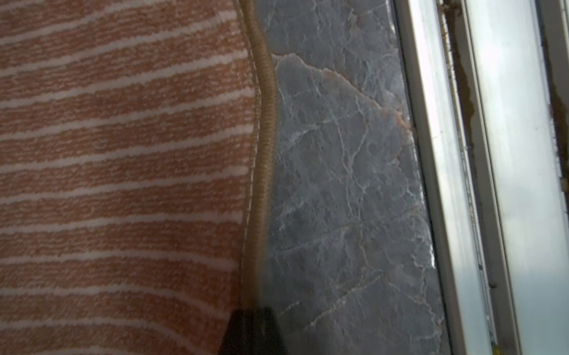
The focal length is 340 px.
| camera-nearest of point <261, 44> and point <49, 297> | point <261, 44> |
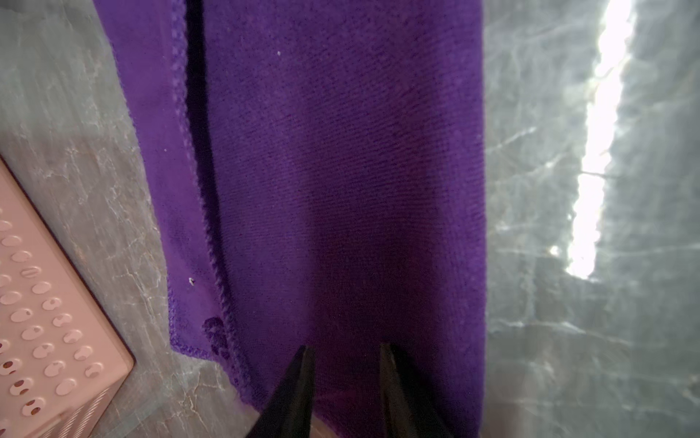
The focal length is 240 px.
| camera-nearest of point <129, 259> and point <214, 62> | point <214, 62> |
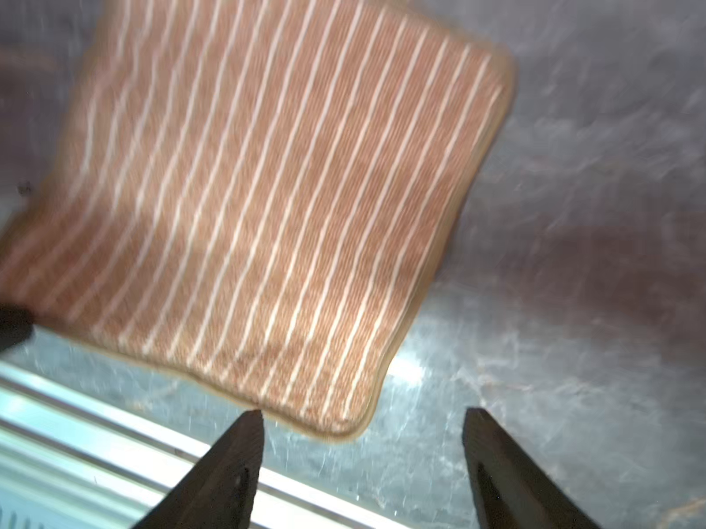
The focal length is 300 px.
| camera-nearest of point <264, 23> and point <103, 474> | point <264, 23> |
